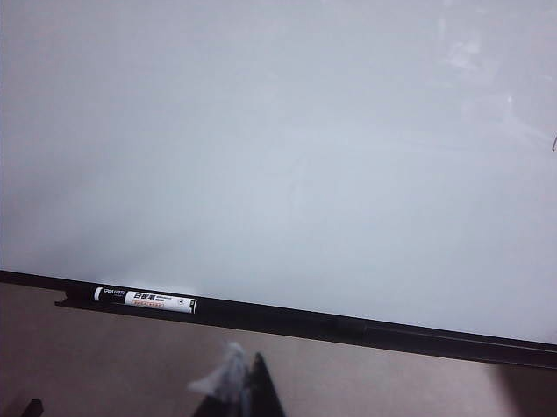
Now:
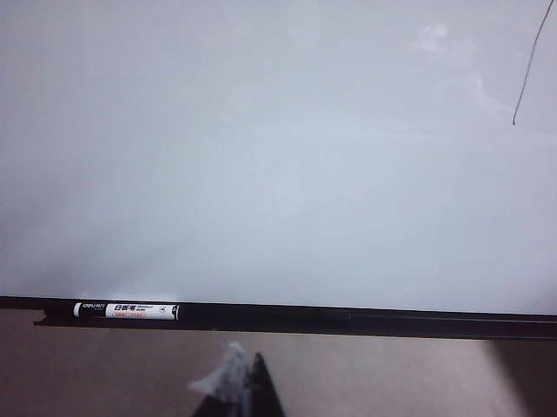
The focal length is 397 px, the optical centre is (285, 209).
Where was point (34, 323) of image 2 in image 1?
[55, 303]
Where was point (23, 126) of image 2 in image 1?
[66, 110]
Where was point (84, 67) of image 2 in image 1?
[132, 59]
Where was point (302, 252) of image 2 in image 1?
[323, 259]
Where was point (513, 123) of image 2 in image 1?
[552, 151]
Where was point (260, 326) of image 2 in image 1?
[274, 328]
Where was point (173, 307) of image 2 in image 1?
[191, 300]
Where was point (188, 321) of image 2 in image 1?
[204, 315]
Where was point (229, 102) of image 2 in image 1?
[269, 106]
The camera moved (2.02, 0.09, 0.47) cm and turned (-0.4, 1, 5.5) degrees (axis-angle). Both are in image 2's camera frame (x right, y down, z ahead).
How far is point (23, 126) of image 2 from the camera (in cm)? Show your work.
Same point in image 1: (66, 110)
Lens distortion: small
Without the rotation = (66, 110) rotated by (0.4, -1, -5.5) degrees = (48, 128)
Shift in x = 48 - 23 = 25 px
Pixels from centre = 48 - 285 = -237 px
Depth = (focal length × move right - pixels from centre × move ahead) / shift = (397 × 2.02 - (-237) × 0.47) / 25 = (801.94 - (-111.39)) / 25 = 913.33 / 25 = 36.5 cm
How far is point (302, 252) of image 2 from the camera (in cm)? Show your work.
Same point in image 1: (323, 259)
Lens distortion: small
Without the rotation = (323, 259) rotated by (0.4, -1, -5.5) degrees = (320, 253)
Shift in x = 320 - 302 = 18 px
Pixels from centre = 320 - 285 = 35 px
Depth = (focal length × move right - pixels from centre × move ahead) / shift = (397 × 2.02 - 35 × 0.47) / 18 = (801.94 - 16.45) / 18 = 785.49 / 18 = 43.6 cm
